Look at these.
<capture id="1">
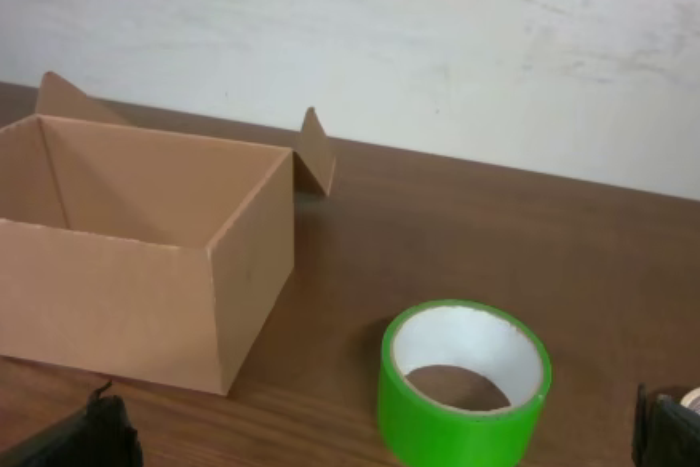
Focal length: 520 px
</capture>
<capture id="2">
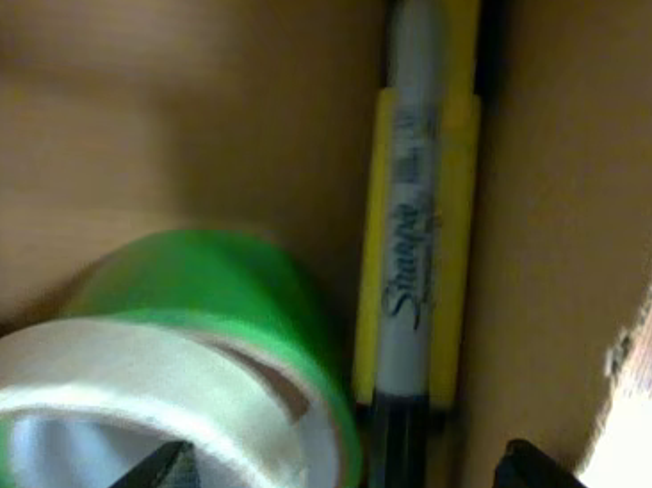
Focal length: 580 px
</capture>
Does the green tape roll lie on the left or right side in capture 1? Right.
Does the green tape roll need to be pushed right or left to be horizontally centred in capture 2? Right.
